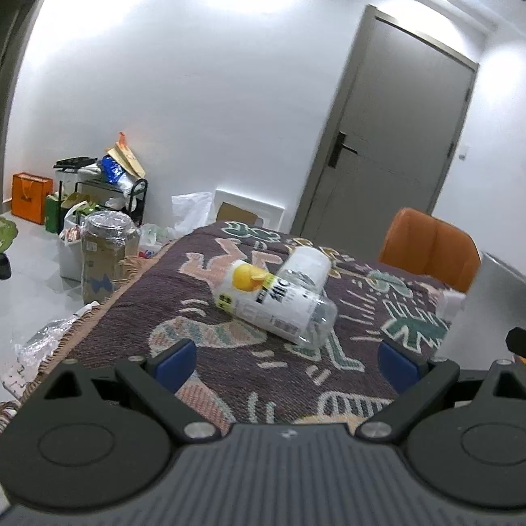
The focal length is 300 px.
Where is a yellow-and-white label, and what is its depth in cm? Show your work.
Pixel: (275, 304)
Edge pixels: (223, 280), (309, 320)
Size in the image = √((309 − 223)² + (320 − 280)²) = 95 px
True size ≈ 10.0 cm
Depth = focal length × true size ÷ size in the image = 300 × 10.0 ÷ 95 = 31.6 cm
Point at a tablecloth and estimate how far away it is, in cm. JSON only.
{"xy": [219, 364], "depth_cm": 26.9}
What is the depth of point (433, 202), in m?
1.832
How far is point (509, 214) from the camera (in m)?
1.128
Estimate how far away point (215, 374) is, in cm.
25.5
